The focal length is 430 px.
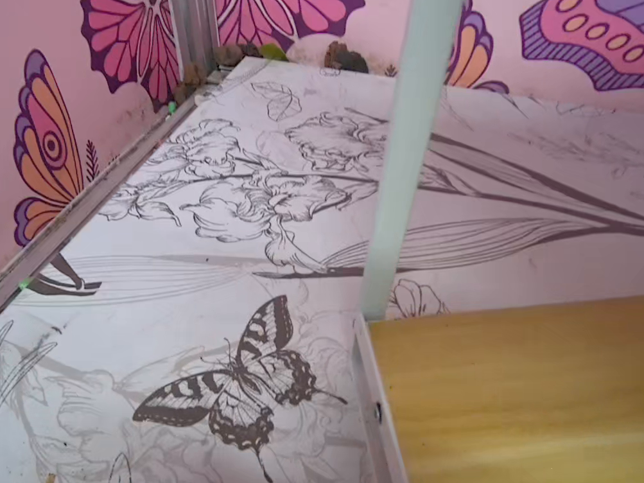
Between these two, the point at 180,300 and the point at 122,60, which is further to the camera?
the point at 122,60

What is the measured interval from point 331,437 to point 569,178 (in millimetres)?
231

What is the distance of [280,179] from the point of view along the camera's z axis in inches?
11.78

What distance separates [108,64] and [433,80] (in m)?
0.339

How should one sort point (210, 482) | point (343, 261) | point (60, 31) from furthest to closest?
point (60, 31) → point (343, 261) → point (210, 482)

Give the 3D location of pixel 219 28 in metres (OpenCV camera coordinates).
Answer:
(-0.109, -0.203, 0.463)

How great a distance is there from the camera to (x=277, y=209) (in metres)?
0.276

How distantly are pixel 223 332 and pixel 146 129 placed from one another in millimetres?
296

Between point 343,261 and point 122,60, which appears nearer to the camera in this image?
point 343,261

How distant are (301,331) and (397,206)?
0.296 ft

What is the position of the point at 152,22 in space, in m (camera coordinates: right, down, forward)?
(-0.160, -0.189, 0.412)

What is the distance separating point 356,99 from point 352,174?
9.6 centimetres

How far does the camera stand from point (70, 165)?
34.5cm

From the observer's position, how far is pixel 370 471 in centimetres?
16.7

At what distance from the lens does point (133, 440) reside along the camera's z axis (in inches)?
6.60

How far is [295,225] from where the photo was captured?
267 millimetres

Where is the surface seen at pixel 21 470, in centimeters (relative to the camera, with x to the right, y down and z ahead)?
(-12.2, 8.7, 15.5)

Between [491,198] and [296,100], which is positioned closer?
[491,198]

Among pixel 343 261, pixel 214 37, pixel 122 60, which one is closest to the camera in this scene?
pixel 343 261

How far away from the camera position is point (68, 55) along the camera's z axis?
12.81 inches

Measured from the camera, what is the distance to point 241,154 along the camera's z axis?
318 millimetres

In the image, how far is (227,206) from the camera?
0.910 ft

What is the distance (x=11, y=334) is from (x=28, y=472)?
7.4 cm
